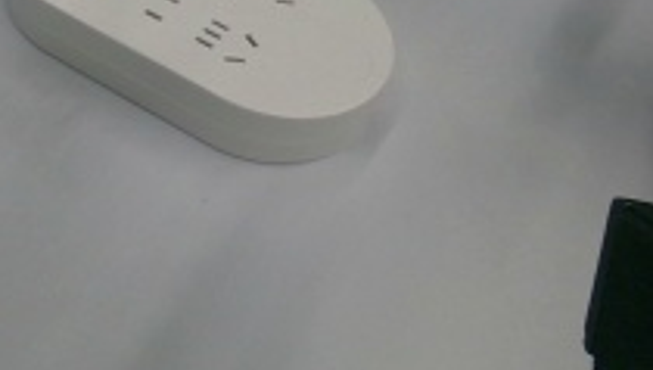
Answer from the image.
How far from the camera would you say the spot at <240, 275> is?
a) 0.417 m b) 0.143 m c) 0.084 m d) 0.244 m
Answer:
d
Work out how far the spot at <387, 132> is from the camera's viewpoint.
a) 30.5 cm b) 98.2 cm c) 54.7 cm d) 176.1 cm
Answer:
a
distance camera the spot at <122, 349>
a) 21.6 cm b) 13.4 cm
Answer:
a
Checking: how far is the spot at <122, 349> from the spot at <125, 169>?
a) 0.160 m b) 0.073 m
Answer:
b
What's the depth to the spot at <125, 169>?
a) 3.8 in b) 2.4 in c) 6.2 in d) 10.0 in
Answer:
d
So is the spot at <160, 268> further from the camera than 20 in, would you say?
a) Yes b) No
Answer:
b
